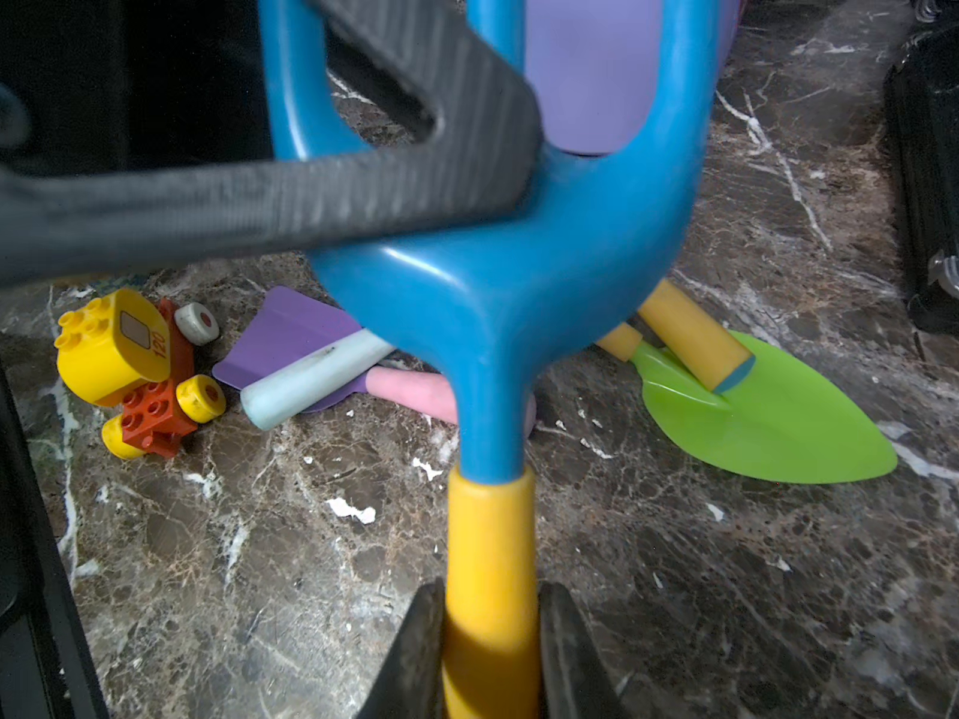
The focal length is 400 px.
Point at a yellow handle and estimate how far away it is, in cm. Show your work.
Pixel: (490, 655)
Edge pixels: (446, 592), (536, 592)
Apparent span = 536 - 446 = 90 px
Actual span: about 1.5 cm
Distance = focal length * actual span / apparent span = 400 * 1.5 / 90 = 6.7 cm
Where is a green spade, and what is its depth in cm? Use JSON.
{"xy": [782, 428], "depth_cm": 18.8}
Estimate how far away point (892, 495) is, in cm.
17.8
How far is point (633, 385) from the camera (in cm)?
22.3
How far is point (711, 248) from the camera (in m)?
0.255
